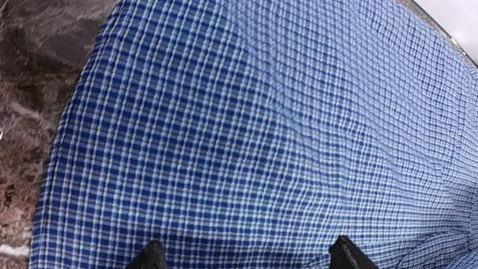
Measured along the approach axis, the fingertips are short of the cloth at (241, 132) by 0.078 m.
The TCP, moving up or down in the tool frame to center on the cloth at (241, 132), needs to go 0.002 m up.
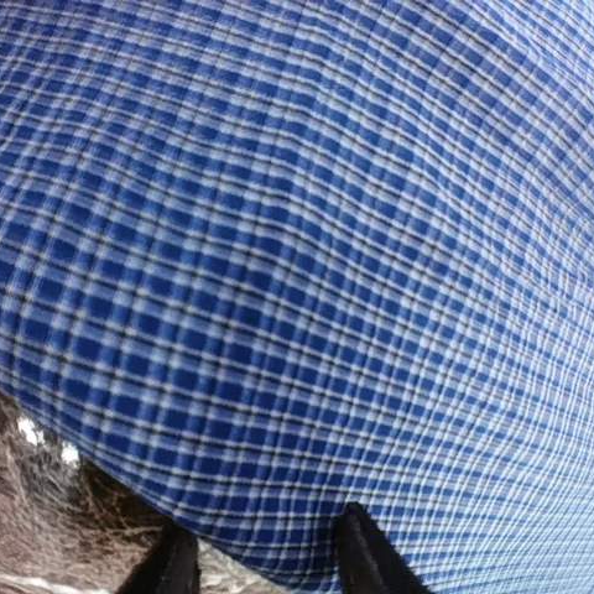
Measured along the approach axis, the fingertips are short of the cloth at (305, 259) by 0.023 m.
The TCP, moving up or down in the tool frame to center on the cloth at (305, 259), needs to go 0.058 m up.
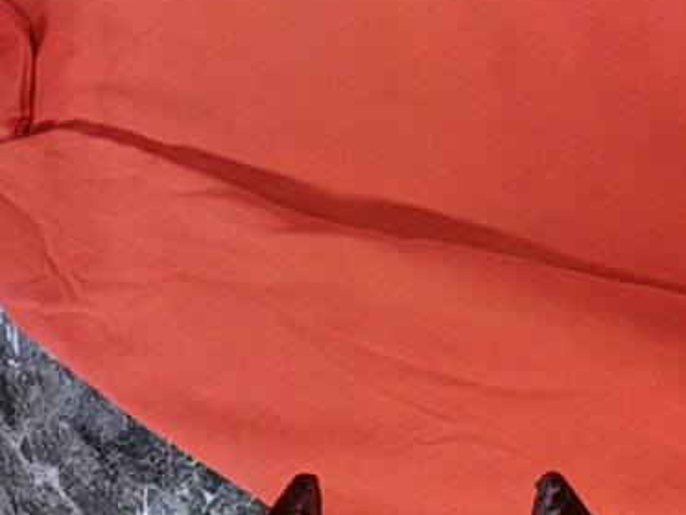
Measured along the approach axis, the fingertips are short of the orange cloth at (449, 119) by 0.085 m.
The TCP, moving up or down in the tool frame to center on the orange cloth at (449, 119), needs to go 0.034 m up.
